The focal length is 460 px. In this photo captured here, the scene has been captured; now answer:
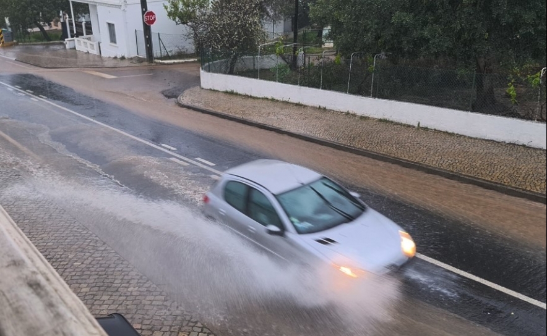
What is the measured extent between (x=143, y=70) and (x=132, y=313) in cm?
2403

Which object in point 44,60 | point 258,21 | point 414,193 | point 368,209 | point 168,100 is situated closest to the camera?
point 368,209

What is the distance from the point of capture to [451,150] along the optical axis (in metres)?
10.8

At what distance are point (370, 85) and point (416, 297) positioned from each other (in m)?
10.5

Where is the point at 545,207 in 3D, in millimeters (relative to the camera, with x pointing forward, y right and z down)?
(1670, 986, 142)

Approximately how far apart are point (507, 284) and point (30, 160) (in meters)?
11.0

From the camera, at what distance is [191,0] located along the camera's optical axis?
2722 centimetres

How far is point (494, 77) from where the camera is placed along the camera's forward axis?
29.2 ft

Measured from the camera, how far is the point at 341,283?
5848mm

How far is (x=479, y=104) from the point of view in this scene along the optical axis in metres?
10.2

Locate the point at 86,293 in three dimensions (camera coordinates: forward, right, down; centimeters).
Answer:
(637, -258, 173)

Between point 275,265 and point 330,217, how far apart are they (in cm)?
103

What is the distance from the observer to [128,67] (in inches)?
1154

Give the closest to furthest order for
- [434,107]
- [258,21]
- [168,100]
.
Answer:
[434,107] → [168,100] → [258,21]

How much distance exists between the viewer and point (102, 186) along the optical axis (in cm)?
1004

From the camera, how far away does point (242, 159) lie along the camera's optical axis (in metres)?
11.6

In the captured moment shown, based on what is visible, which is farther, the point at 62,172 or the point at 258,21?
the point at 258,21

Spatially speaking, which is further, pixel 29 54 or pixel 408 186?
pixel 29 54

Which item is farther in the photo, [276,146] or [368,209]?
[276,146]

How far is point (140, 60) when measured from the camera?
101 feet

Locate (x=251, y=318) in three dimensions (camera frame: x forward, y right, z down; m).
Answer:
(5.79, -0.28, 1.89)

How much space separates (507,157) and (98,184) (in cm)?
806

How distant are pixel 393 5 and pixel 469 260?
29.8ft
